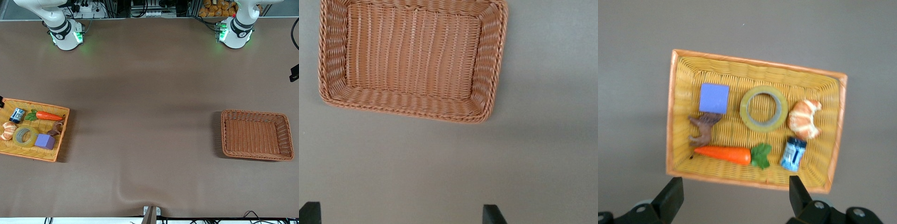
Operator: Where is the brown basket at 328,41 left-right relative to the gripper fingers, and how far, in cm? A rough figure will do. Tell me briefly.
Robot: Approximately 17 cm to the left.
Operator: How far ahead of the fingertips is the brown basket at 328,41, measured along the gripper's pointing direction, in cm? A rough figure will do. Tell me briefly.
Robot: 38 cm ahead.
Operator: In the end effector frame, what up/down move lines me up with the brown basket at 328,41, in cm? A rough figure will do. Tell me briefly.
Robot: The brown basket at 328,41 is 17 cm up.
